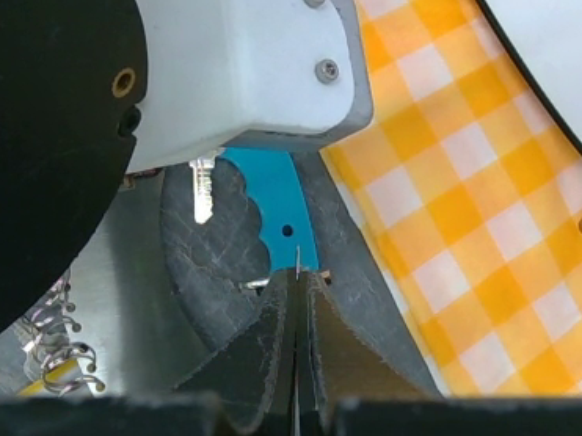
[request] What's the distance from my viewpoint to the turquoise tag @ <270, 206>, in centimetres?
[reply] 31 cm.
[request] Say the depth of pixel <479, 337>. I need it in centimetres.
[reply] 32 cm.
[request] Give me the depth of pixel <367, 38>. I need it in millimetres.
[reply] 320 mm.
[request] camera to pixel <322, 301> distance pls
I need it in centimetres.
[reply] 12 cm.
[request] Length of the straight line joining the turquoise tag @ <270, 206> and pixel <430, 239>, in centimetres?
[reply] 9 cm.
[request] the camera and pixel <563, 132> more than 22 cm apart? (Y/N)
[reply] Y.
